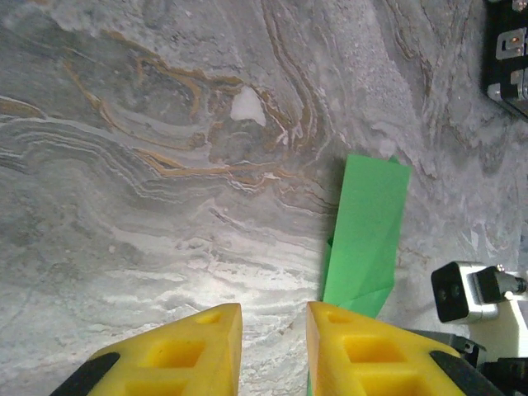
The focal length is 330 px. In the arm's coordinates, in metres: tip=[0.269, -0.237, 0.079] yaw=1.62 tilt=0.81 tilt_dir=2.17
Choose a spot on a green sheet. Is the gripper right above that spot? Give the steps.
Green sheet: pixel (358, 274)
Where the gripper would land: (174, 272)
Offset right in the image ≈ 0.136 m
Offset up in the image ≈ -0.028 m
Image right, in the arm's axes = (cos(yaw), sin(yaw)) = (cos(1.62), sin(1.62)) = (-0.049, 0.999)
Image up, in the arm's axes = (-sin(yaw), cos(yaw)) = (-0.999, -0.049)
Move = offset right * image right + offset up * image up = 0.136 * (-0.049, 0.999) + (-0.028) * (-0.999, -0.049) = (0.021, 0.137) m
Target = tip + move = (0.269, -0.237) + (0.021, 0.137) = (0.290, -0.100) m
Distance to move = sqrt(0.021^2 + 0.137^2) = 0.139 m
Lined up (within 0.02 m)? 0.139 >= 0.02, so no
